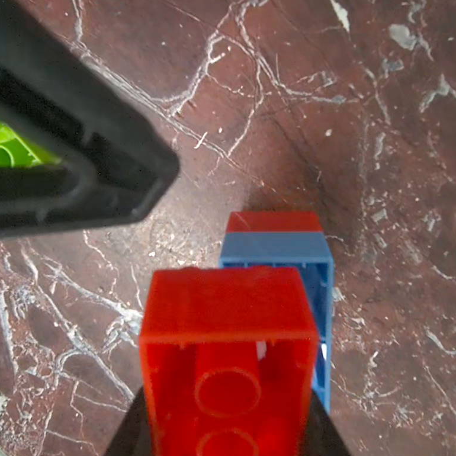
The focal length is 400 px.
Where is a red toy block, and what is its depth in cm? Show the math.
Pixel: (228, 336)
Edge pixels: (147, 402), (309, 402)
Size in the image = 309 - 147 = 162 px
Actual size ~ 3.1 cm
Distance = focal length * actual size / size in the image = 400 * 3.1 / 162 = 7.7 cm
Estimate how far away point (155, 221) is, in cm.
20.0
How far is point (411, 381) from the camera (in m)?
0.207
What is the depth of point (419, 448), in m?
0.216
